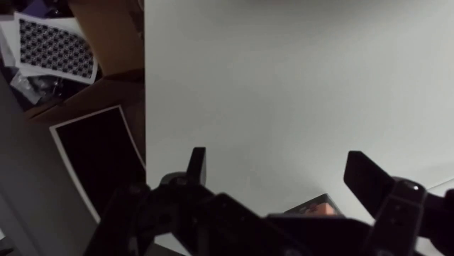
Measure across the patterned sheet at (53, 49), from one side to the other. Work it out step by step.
True span ≈ 20.4 cm
Edge pixels: (47, 73), (59, 27)
Apparent span = sqrt((59 - 47)^2 + (73 - 27)^2) = 48 px
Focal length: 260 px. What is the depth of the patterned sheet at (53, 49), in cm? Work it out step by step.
Depth = focal length * true span / apparent span = 260 * 20.4 / 48 = 110.5 cm
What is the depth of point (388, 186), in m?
0.123
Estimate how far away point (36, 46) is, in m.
1.066
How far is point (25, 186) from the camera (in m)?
1.489
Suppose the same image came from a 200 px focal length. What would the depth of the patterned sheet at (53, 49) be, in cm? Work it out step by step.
Depth = focal length * true span / apparent span = 200 * 20.4 / 48 = 85.0 cm
